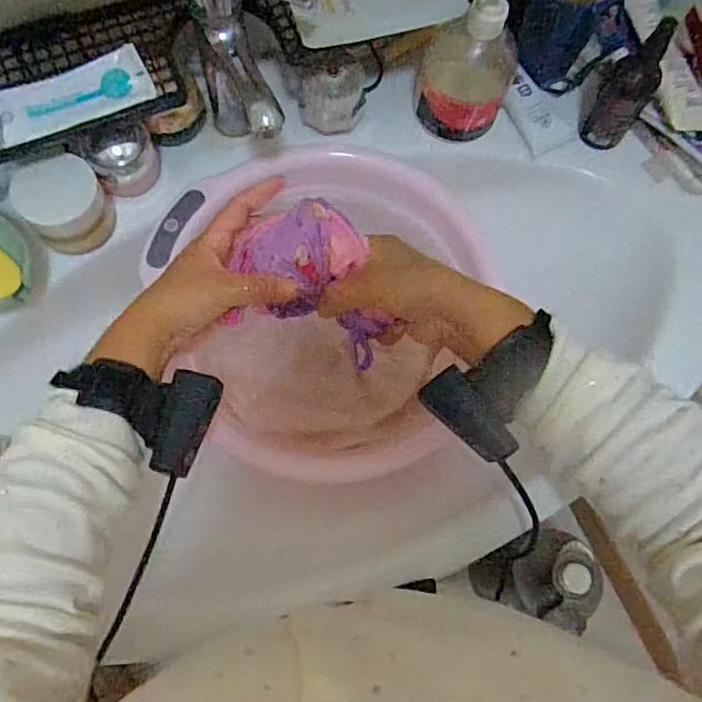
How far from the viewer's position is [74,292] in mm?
523

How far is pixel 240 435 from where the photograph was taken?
0.52 m

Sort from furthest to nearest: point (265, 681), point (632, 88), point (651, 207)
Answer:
point (651, 207)
point (632, 88)
point (265, 681)

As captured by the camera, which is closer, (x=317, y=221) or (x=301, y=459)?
(x=317, y=221)

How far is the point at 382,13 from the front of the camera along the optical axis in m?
0.48

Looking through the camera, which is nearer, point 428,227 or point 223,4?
point 223,4

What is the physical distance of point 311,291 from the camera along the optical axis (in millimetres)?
411

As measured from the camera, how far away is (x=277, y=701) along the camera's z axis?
8.99 inches

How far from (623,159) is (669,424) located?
1.162 ft

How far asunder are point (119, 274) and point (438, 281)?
318mm

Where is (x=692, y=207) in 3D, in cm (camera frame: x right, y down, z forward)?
(33.2, -14.0, 56.3)

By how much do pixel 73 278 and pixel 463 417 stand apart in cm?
37.4

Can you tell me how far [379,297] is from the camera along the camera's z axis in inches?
15.99

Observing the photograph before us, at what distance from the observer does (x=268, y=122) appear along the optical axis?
17.82 inches

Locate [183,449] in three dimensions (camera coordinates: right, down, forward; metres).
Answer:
(-0.113, 0.066, 0.383)

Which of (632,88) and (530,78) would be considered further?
(530,78)

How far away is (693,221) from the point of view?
0.56 m

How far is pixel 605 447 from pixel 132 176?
44.8 cm

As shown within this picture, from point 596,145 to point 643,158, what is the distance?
0.158 ft

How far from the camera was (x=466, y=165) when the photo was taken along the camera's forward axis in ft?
1.90

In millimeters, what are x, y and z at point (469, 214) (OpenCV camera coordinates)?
(119, -137, 573)

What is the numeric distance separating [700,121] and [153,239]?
537mm

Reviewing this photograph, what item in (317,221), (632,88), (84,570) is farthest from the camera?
(632,88)
